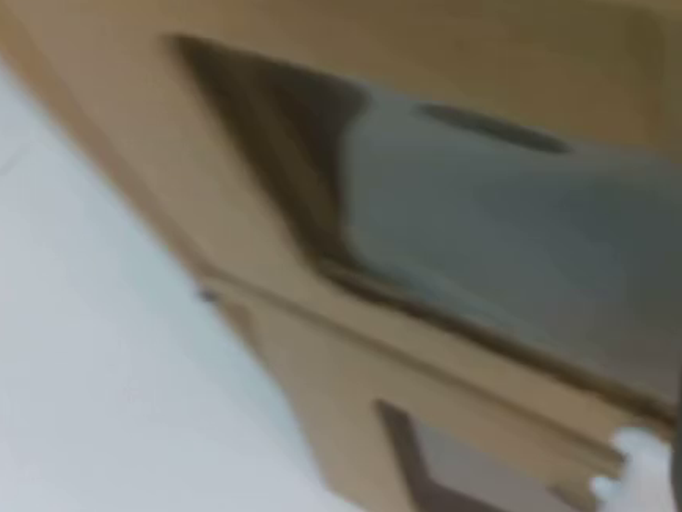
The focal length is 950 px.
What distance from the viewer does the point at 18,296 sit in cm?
44.8

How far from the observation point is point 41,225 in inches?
18.28

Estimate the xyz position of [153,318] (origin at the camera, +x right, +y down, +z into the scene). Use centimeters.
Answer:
(-8.4, 2.8, 43.1)

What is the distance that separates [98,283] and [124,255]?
1.8cm

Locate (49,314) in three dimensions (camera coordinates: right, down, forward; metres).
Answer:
(-0.132, 0.027, 0.440)

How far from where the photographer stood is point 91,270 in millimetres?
447

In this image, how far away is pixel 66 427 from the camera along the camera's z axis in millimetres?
413

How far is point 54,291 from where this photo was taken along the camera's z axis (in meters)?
0.446

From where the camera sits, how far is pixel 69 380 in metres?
0.423

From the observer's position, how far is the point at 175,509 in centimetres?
38.9

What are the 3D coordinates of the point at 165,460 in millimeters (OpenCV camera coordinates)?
(-72, 85, 399)

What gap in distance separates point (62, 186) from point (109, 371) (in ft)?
0.347

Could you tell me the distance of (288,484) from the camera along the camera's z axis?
387mm

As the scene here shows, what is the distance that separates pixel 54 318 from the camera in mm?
439

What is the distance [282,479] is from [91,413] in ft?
0.294
